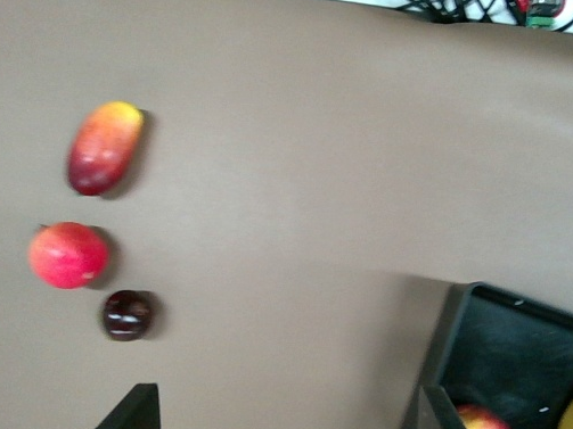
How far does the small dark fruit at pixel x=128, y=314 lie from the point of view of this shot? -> 51.1 centimeters
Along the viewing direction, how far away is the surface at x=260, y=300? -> 53.9 centimeters
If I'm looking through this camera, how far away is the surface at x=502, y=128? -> 51.2 centimeters
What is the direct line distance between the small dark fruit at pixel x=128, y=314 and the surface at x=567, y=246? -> 51.7 centimeters
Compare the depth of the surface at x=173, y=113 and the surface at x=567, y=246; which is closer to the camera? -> the surface at x=567, y=246
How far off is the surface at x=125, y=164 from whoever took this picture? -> 54.8 centimeters
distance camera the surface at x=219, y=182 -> 55.5 centimeters
